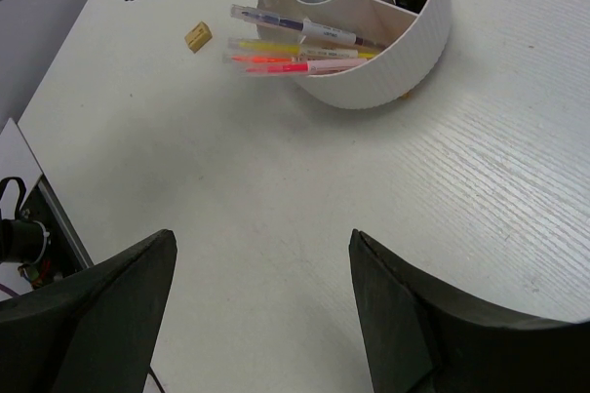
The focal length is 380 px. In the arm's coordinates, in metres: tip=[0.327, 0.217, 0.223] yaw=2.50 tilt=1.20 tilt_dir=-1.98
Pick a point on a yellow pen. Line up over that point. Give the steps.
Yellow pen: pixel (237, 44)
Spot straight below the gripper: (393, 269)
Offset right in the image ≈ -0.071 m
Offset up in the image ≈ 0.158 m
Image right, in the arm's axes = (cos(yaw), sin(yaw)) = (cos(2.50), sin(2.50)) = (-0.801, 0.598)
Image up, in the arm's axes = (-sin(yaw), cos(yaw)) = (-0.598, -0.801)
Move = offset right × image right + offset up × image up = -0.071 × (-0.801, 0.598) + 0.158 × (-0.598, -0.801) = (-0.038, -0.169) m
New position = tip + move = (0.327, 0.217) + (-0.038, -0.169) = (0.289, 0.048) m
Distance to move = √((-0.038)² + (-0.169)²) = 0.173 m
Lined up to begin with (within 0.02 m)? 0.173 ≥ 0.02, so no
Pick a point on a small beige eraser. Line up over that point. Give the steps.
Small beige eraser: pixel (201, 34)
Spot straight below the gripper: (393, 269)
Offset right in the image ≈ -0.214 m
Offset up in the image ≈ 0.296 m
Image right, in the arm's axes = (cos(yaw), sin(yaw)) = (cos(2.50), sin(2.50)) = (-0.801, 0.598)
Image up, in the arm's axes = (-sin(yaw), cos(yaw)) = (-0.598, -0.801)
Move = offset right × image right + offset up × image up = -0.214 × (-0.801, 0.598) + 0.296 × (-0.598, -0.801) = (-0.006, -0.365) m
New position = tip + move = (0.327, 0.217) + (-0.006, -0.365) = (0.321, -0.148) m
Distance to move = √((-0.006)² + (-0.365)²) = 0.365 m
Lined up to begin with (within 0.02 m)? 0.365 ≥ 0.02, so no
